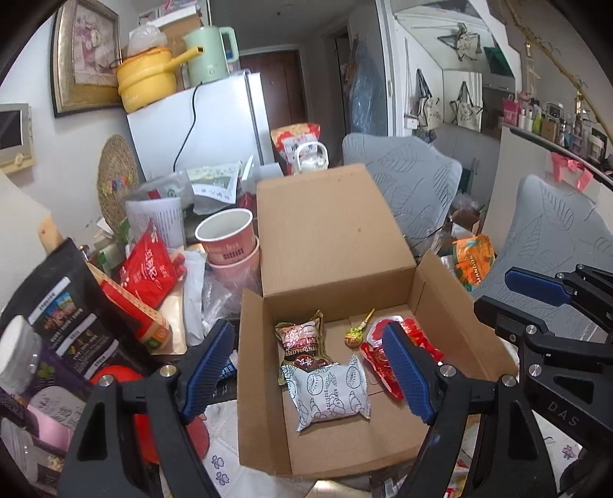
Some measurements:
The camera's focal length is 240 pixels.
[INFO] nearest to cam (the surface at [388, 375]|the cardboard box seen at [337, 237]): surface at [388, 375]
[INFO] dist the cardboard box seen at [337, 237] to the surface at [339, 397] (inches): 9.0
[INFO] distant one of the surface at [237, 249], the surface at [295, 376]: surface at [237, 249]
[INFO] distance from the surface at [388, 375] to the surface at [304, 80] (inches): 150.0
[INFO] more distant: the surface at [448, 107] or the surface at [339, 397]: surface at [448, 107]
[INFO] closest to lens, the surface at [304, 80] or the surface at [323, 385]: surface at [323, 385]
